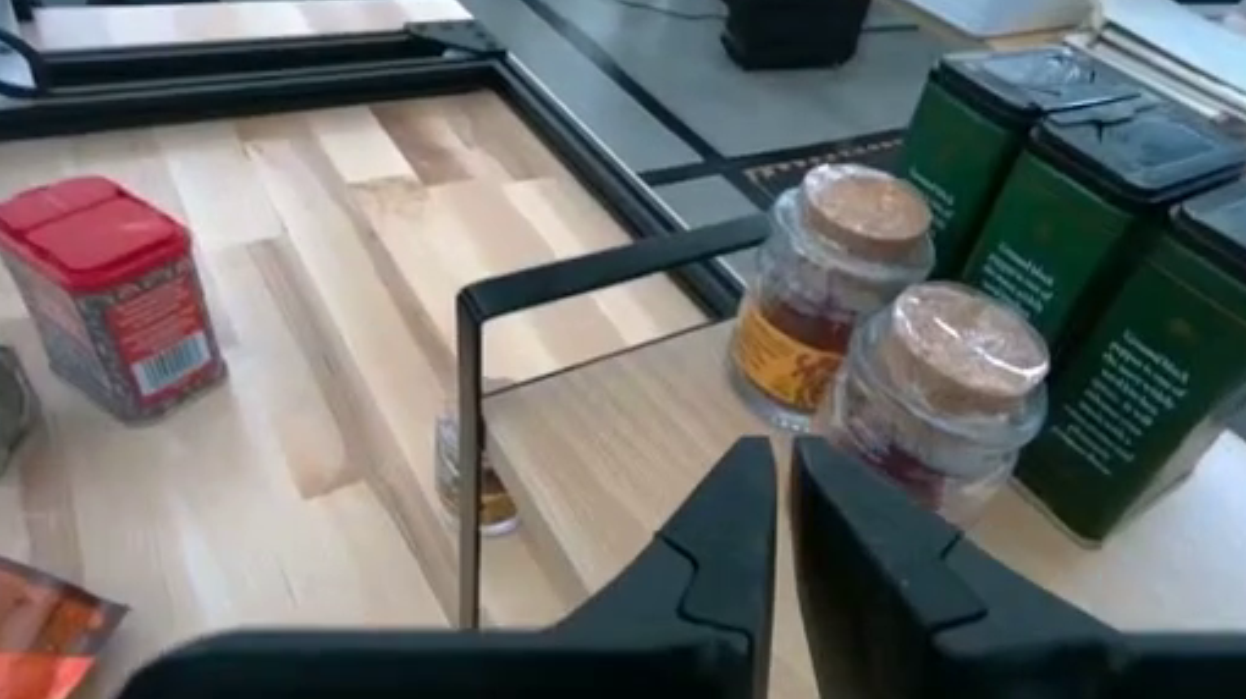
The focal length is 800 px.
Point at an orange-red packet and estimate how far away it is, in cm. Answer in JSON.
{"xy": [23, 626], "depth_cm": 24.7}
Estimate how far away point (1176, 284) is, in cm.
16.0
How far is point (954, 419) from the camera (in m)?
0.146
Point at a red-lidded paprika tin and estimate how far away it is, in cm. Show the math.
Position in the image: (94, 248)
Endpoints: (60, 184), (175, 405)
Size in the image = √((175 − 60)² + (405 − 184)²) = 249 px
True size ≈ 9.8 cm
Distance from the camera = focal length × true size / size in the image = 800 × 9.8 / 249 = 31.5 cm
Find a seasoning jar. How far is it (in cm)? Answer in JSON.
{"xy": [848, 248], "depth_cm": 17.5}
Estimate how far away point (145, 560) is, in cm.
29.4
